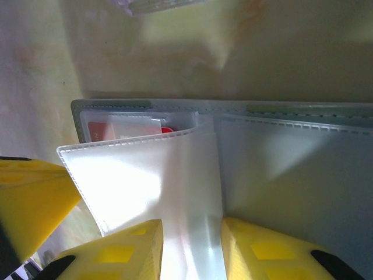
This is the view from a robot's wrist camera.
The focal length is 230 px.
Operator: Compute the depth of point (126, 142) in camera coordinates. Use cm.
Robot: 9.0 cm
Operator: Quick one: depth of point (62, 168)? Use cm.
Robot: 12.4 cm
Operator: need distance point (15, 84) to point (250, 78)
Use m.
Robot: 0.197 m
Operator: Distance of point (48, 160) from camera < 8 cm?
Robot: nope
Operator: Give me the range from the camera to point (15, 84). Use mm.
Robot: 182 mm
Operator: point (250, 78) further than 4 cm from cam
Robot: yep
